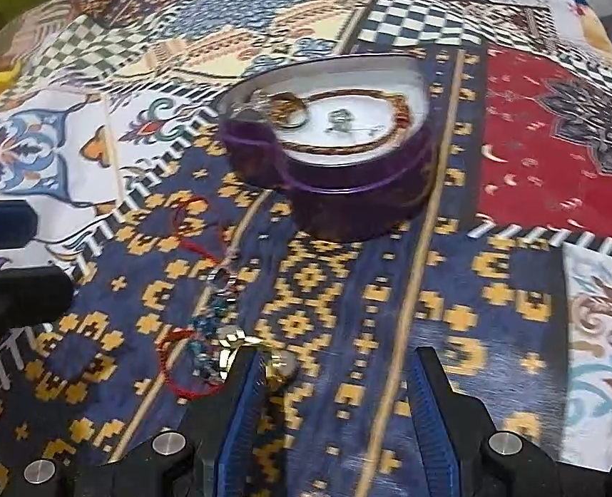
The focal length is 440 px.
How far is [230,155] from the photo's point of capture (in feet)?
0.655

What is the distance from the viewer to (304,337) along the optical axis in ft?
0.465

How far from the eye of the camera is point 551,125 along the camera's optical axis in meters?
0.197

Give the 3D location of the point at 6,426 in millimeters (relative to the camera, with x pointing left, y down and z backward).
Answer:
(109, 64, -123)

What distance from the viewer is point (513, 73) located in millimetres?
233

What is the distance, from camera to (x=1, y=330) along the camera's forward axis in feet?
0.324

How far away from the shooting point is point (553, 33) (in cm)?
45.4

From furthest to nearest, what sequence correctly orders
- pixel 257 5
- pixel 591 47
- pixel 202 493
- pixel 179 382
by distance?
pixel 591 47, pixel 257 5, pixel 179 382, pixel 202 493

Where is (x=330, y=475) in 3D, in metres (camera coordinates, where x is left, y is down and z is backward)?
(-0.006, 0.062, -0.109)

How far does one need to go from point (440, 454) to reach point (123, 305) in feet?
0.428

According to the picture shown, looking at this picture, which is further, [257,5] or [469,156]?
[257,5]

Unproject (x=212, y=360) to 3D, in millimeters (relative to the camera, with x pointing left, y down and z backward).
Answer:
(31, 37, -141)

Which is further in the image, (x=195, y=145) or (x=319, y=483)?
(x=195, y=145)

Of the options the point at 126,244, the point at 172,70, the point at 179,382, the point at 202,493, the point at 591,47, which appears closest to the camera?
the point at 202,493

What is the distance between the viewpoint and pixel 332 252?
0.538 ft

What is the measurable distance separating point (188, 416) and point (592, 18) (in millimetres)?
690

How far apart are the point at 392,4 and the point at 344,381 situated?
12.01 inches

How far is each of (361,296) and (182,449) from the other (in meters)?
0.085

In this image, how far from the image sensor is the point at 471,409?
0.283 feet

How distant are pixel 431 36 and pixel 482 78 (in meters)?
0.072

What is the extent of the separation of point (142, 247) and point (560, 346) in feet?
0.534

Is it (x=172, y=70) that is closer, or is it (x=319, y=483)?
(x=319, y=483)

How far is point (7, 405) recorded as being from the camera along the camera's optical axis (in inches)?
5.09
